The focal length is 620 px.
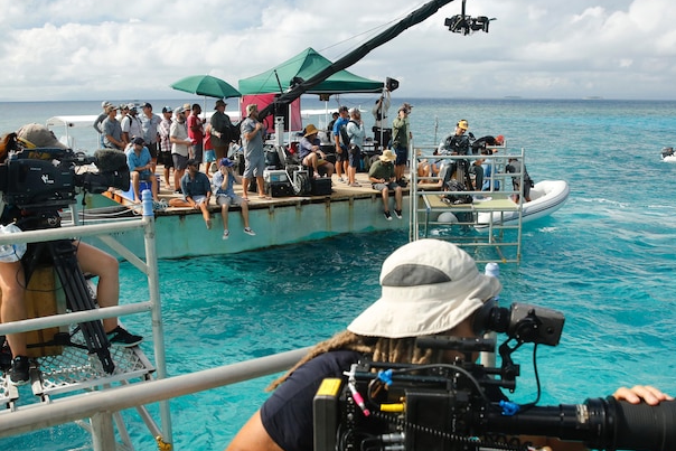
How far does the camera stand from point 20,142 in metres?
4.45

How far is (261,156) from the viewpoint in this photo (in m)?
14.1

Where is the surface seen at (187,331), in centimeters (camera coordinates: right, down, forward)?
(-235, 166, 977)

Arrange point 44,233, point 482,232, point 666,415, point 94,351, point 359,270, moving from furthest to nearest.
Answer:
point 482,232
point 359,270
point 94,351
point 44,233
point 666,415

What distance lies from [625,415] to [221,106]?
1391 centimetres

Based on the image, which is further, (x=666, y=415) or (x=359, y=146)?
(x=359, y=146)

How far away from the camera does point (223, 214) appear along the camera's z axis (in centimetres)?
1309

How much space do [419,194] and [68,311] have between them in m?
9.85

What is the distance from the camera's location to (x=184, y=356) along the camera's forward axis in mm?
8864

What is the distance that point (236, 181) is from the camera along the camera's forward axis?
1636 cm

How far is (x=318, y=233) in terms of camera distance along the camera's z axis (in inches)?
568

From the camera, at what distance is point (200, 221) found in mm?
13028

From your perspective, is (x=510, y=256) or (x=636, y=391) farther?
(x=510, y=256)

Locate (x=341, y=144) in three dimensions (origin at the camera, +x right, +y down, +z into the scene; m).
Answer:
(0.12, -2.15, 16.87)

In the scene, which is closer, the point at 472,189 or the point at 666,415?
the point at 666,415

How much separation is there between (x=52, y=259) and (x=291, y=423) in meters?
2.84

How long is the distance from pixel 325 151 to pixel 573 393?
464 inches

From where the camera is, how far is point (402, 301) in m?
1.94

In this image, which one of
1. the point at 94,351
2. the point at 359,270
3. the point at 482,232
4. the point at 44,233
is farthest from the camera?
the point at 482,232

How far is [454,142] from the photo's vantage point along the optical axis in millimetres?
14234

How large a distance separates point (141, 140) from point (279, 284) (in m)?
4.43

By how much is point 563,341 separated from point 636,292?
10.4 ft

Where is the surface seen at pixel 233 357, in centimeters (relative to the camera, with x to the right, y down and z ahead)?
(-148, 188, 884)
